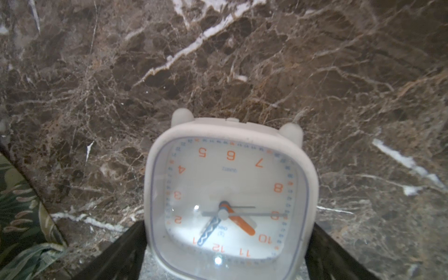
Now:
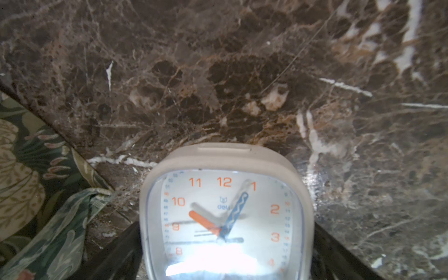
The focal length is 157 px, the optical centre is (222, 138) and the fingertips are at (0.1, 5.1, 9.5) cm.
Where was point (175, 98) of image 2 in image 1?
[135, 174]
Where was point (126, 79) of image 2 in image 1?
[101, 155]
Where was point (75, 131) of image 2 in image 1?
[48, 188]
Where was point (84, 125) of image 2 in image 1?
[57, 184]
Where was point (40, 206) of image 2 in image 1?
out of view
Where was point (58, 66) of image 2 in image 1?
[50, 137]
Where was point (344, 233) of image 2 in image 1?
out of view
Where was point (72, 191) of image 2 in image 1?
[25, 246]
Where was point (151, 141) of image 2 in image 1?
[110, 205]
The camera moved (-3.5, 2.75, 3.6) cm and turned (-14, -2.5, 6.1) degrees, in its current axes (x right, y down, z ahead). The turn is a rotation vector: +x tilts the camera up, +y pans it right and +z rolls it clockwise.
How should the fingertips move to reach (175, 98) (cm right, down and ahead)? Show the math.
In image 1: (135, 174)
Lens distortion: small, but non-square pixels can throw off triangulation
Depth by eye ≈ 10.5 cm
Right of the camera ≈ -3.2 cm
Down from the camera ≈ -2.5 cm
Offset = (right, down, depth) - fingertips = (-3.2, -2.5, 10.5) - (0.1, 5.1, 9.5) = (-3.3, -7.6, 1.0) cm
Between the fingers? no
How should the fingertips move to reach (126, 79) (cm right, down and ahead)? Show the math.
In image 1: (101, 155)
Lens distortion: small, but non-square pixels can throw off triangulation
Depth by eye ≈ 10.5 cm
Right of the camera ≈ -6.5 cm
Down from the camera ≈ -3.7 cm
Offset = (right, down, depth) - fingertips = (-6.5, -3.7, 10.5) - (0.1, 5.1, 9.5) = (-6.6, -8.8, 1.0) cm
Between the fingers? no
